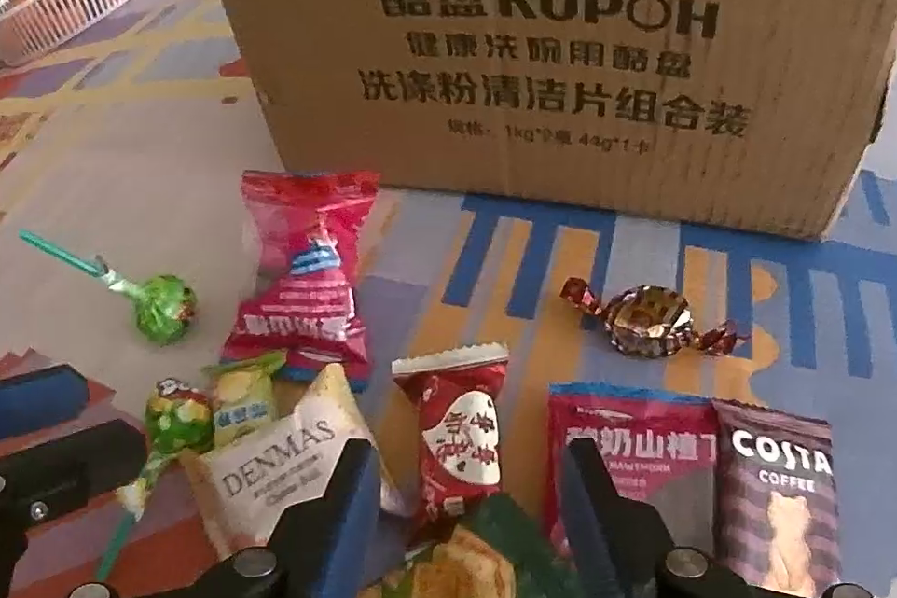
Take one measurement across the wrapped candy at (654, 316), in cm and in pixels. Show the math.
True size ≈ 2.2 cm
Edges: (650, 358), (657, 286)
Apparent size = √((657 - 650)² + (358 - 286)²) = 72 px
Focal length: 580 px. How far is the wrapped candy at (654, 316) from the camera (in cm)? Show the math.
Distance = focal length · true size / apparent size = 580 · 2.2 / 72 = 17.7 cm
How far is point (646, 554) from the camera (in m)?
0.08
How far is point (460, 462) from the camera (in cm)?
14.1
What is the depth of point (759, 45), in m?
0.14
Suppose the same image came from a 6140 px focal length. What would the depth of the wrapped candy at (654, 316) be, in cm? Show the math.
Distance = focal length · true size / apparent size = 6140 · 2.2 / 72 = 187.6 cm
